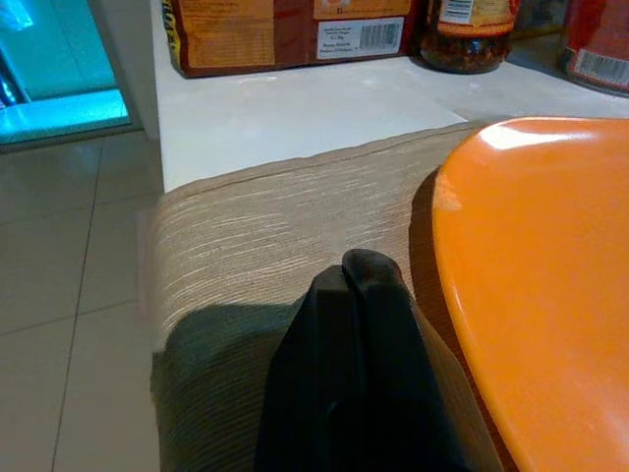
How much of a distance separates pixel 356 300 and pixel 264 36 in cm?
23.5

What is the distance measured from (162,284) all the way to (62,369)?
39.20 inches

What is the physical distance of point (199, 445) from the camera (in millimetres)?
92

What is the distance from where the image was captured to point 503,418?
0.301 ft

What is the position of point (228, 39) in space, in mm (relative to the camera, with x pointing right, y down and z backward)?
(-58, -124, -257)

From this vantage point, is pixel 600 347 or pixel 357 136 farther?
pixel 357 136

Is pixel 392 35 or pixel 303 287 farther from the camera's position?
pixel 392 35

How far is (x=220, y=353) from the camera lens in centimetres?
10.9

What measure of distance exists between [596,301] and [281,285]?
10.1 centimetres

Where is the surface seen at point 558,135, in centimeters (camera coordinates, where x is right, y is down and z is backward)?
(11.3, -4.6, -18.6)

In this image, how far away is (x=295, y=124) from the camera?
0.712 ft

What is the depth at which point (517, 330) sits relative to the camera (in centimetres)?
11.6

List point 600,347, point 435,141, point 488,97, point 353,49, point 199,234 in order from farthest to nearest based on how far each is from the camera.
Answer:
point 353,49 > point 488,97 > point 435,141 > point 199,234 > point 600,347

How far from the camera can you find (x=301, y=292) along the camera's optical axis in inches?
4.87

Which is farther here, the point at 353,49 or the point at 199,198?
the point at 353,49

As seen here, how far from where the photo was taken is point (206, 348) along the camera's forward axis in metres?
0.111

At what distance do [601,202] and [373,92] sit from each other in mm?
139

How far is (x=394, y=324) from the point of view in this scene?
70mm

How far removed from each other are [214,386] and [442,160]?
132 mm

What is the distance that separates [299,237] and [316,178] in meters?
0.038

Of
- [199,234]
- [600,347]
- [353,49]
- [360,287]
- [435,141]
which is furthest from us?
[353,49]

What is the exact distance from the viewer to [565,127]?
186mm

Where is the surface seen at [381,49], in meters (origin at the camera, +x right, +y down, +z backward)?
(0.046, -0.132, -0.287)
